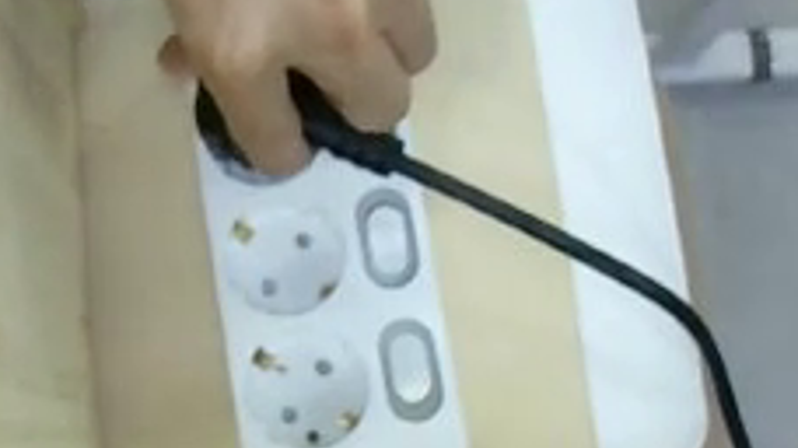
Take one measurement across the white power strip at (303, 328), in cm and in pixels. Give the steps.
Physical span ≈ 6.6 cm
Edge pixels: (226, 341), (437, 306)
Span in the image = √((437 - 226)² + (341 - 306)²) = 214 px
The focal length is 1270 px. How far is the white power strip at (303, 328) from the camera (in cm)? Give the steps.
Depth = focal length × physical span / span in the image = 1270 × 6.6 / 214 = 39.2 cm
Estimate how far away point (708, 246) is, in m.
1.42
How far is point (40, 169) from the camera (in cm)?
36.7
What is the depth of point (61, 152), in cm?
40.2
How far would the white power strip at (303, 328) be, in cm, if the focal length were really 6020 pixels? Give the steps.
Depth = focal length × physical span / span in the image = 6020 × 6.6 / 214 = 185.7 cm
